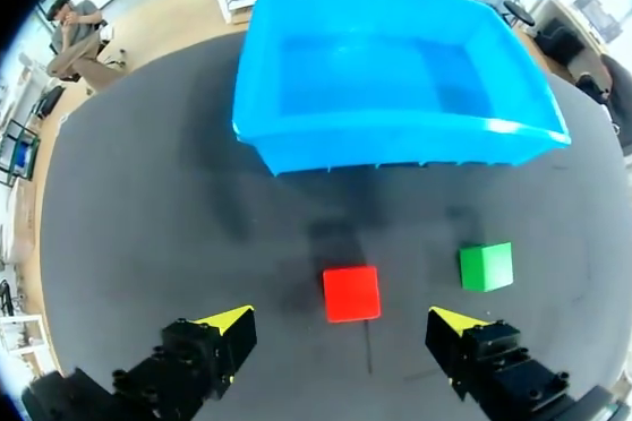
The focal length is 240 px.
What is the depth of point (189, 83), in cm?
17.2
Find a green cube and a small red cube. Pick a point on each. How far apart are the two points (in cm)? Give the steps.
Green cube: pixel (486, 266), depth ≈ 13.2 cm
Small red cube: pixel (350, 286), depth ≈ 12.5 cm
Difference across the image ≈ 8.9 cm
Depth difference = 13.2 - 12.5 = 0.7 cm
Distance = √(difference across the image² + depth difference²) = √(8.9² + 0.7²) = 8.9 cm
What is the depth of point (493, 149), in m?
0.14
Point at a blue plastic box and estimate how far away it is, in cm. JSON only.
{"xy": [376, 71], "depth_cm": 17.6}
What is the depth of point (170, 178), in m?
0.16
